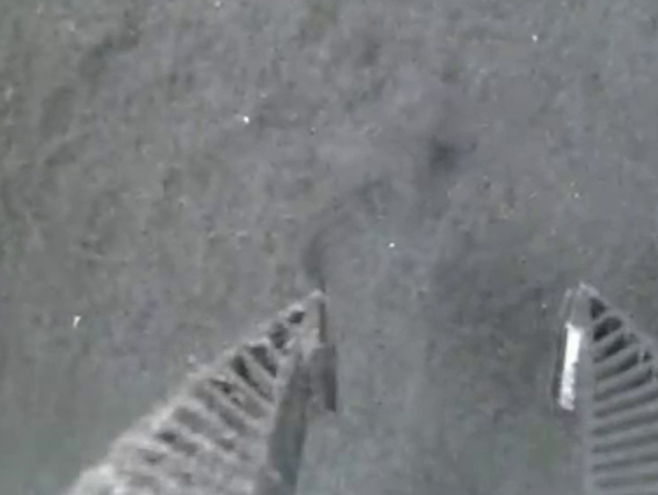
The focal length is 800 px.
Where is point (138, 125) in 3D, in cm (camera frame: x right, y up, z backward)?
(-3.8, 2.4, -16.2)

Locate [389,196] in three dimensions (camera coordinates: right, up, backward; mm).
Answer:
(12, 10, -152)

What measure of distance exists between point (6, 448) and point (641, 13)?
148 mm

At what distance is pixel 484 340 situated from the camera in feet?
0.483

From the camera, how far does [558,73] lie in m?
0.146

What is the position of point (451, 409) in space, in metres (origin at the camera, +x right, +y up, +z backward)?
(0.023, -0.030, -0.148)

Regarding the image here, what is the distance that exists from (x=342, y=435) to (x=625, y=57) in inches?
3.49

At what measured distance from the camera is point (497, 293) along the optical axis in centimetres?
14.7

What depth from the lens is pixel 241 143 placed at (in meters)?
0.158

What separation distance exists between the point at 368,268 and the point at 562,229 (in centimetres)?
3.7

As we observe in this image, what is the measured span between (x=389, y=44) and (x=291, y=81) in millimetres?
21

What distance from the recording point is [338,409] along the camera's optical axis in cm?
15.2

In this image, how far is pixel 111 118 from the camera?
163 mm

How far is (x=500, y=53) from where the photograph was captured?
0.487ft

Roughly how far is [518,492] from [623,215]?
2.13 inches

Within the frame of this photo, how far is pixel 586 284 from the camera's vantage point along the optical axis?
0.144 m

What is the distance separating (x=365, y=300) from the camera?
152mm

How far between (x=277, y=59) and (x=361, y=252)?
42mm
